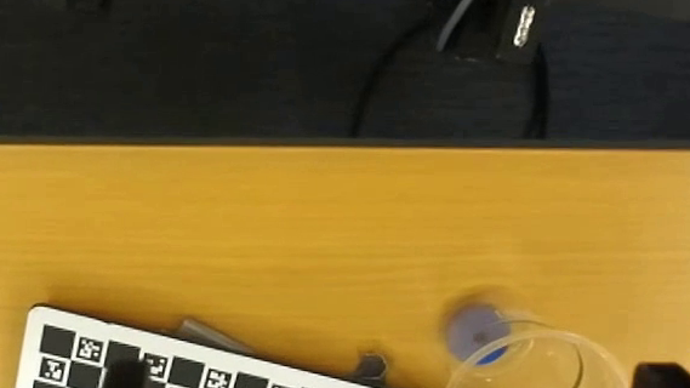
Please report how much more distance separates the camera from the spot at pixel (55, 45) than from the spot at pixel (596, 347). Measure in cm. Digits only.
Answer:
92
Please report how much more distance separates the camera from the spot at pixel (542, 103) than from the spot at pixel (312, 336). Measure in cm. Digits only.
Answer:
98
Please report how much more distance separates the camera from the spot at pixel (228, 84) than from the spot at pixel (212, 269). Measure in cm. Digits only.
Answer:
98
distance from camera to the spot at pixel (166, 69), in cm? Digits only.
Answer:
149
